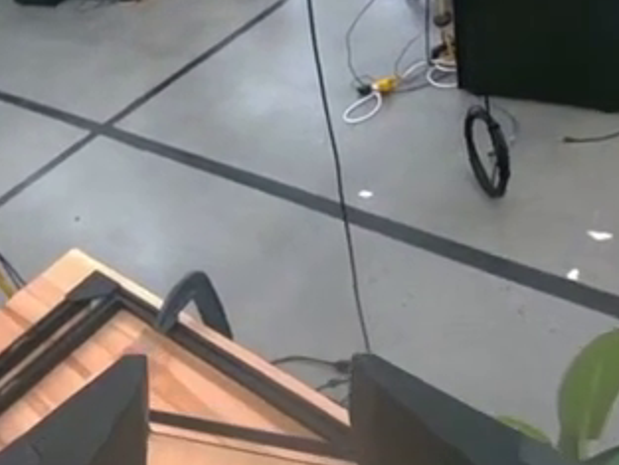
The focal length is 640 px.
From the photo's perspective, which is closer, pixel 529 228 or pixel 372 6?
pixel 529 228

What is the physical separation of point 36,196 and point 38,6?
2722mm

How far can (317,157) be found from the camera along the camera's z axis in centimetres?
255.5

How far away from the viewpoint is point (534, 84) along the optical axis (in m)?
2.442

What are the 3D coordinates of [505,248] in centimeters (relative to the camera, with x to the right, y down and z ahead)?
(55.9, 5.0, 199.7)

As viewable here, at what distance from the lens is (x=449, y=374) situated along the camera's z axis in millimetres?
1704

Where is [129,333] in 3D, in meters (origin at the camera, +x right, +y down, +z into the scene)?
(-0.236, 0.132, 0.808)

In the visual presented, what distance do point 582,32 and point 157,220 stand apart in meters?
1.571

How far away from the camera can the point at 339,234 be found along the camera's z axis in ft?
7.185

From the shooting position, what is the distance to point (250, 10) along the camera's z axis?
376.4 cm

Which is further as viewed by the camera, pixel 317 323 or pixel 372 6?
pixel 372 6

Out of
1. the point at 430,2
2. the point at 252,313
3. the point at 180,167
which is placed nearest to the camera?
the point at 252,313

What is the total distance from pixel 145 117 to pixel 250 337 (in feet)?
5.253

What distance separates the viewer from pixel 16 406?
2.456 feet

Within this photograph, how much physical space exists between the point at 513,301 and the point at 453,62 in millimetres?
1266

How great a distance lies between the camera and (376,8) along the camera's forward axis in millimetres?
3412

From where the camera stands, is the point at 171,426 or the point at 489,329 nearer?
the point at 171,426

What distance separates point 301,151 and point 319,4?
53.57 inches

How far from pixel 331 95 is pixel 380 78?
22.3cm

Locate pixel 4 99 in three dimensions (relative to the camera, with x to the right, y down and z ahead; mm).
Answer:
(-1828, -806, 3641)

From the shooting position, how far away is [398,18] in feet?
10.795

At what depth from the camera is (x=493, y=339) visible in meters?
1.762

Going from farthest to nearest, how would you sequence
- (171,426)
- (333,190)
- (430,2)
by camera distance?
(430,2) → (333,190) → (171,426)
